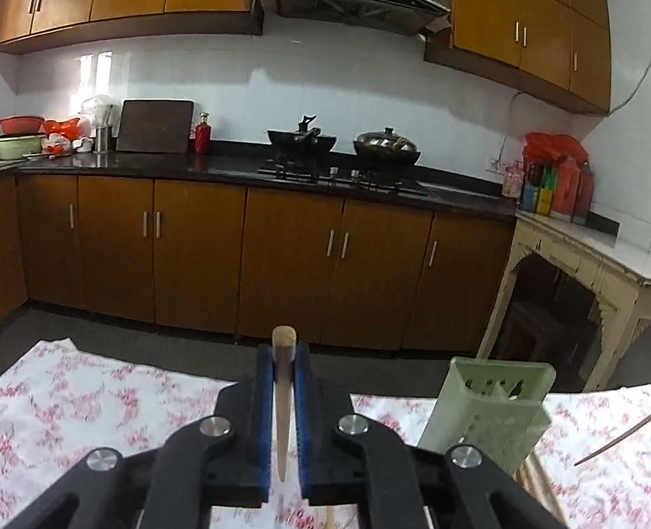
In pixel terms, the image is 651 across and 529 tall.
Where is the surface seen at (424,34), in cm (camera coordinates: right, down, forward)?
(58.0, -125.7, 168.5)

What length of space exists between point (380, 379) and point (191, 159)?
4.400ft

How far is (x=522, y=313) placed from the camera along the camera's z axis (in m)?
1.334

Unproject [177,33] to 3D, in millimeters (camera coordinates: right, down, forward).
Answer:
(-764, -1271, 1583)

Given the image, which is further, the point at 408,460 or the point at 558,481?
the point at 558,481

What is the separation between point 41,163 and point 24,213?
26.1cm

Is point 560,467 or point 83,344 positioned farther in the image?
point 83,344

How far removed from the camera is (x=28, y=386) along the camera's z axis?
0.336m

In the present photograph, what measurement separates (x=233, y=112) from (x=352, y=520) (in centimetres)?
190.1

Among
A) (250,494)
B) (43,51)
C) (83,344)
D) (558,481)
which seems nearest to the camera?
(250,494)

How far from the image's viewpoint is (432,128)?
189.6 centimetres

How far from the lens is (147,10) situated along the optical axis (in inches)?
48.46

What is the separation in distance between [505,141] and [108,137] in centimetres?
230.9

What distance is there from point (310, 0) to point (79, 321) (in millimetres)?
1898

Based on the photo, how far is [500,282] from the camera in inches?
63.60

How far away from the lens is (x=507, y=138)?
1936 mm

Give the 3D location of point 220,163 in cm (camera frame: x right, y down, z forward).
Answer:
(-46.8, -46.1, 157.0)

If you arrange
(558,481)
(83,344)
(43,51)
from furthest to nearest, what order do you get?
(43,51), (83,344), (558,481)

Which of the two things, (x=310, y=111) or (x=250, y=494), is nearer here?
(x=250, y=494)

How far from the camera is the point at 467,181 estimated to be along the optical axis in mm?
1999

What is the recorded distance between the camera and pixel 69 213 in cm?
132.3

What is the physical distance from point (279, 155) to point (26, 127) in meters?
1.459

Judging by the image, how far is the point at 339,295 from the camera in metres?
1.569
